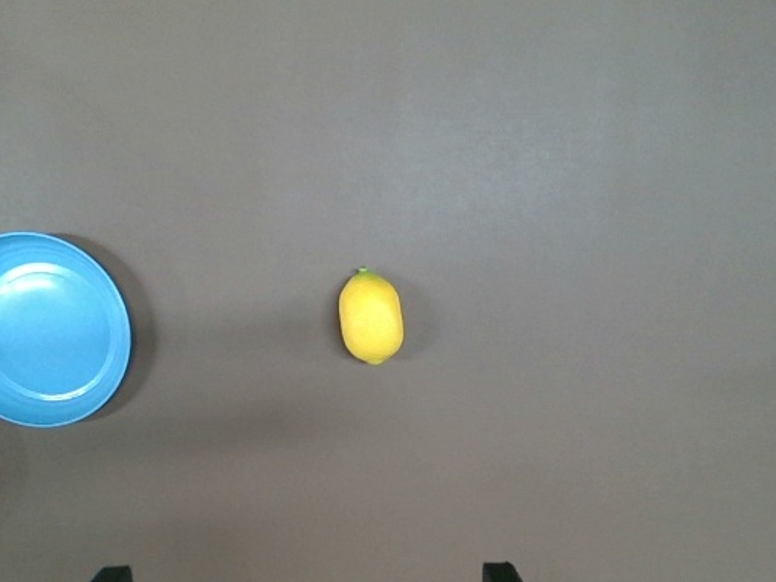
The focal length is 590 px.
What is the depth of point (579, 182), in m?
0.567
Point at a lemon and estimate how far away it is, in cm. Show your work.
Location: (370, 315)
Endpoints: (371, 271), (371, 362)
Size in the image = 362 - 271 = 91 px
Physical size: about 8.7 cm
Depth = focal length * physical size / size in the image = 590 * 8.7 / 91 = 56.4 cm
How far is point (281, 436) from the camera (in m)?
0.628
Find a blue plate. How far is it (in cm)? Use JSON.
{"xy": [31, 316], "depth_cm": 60.5}
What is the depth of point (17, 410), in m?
0.618
